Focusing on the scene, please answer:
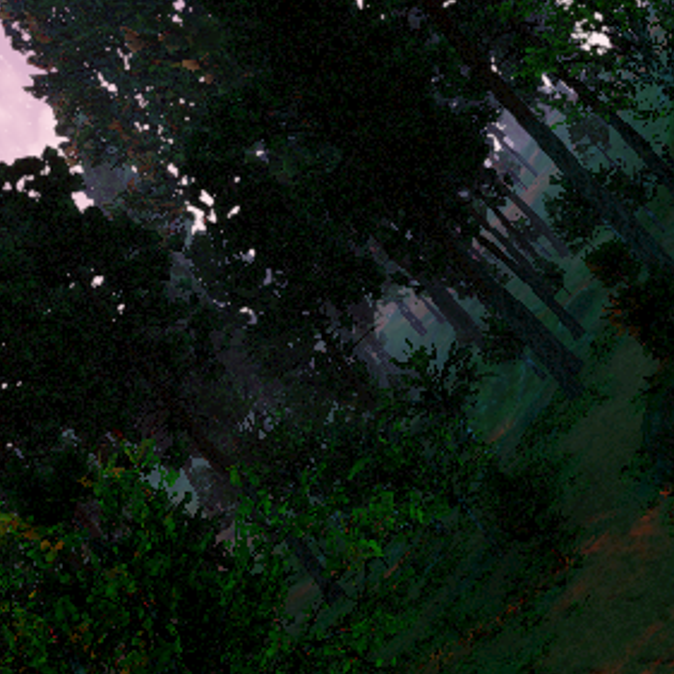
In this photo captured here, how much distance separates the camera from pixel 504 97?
111 ft

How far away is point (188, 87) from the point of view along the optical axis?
2937 inches

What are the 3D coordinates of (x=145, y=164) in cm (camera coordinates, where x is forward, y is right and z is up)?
(7161, -1694, 1607)

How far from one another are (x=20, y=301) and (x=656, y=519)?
30.3 metres

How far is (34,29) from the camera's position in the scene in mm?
74035

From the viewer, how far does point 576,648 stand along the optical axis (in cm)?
1933

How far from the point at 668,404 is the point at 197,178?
3191 cm

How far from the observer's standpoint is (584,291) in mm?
50771

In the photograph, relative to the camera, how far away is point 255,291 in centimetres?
6796

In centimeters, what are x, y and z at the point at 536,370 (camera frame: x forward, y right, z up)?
(4736, 1250, -194)

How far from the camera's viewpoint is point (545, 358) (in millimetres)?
34792

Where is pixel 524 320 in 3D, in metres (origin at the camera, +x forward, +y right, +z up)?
(37.77, 9.42, 0.94)

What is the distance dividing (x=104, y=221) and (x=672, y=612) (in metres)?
38.4

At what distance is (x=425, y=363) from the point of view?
4093 centimetres

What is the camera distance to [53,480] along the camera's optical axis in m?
22.3

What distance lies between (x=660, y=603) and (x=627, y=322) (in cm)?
755

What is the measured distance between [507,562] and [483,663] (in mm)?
5029
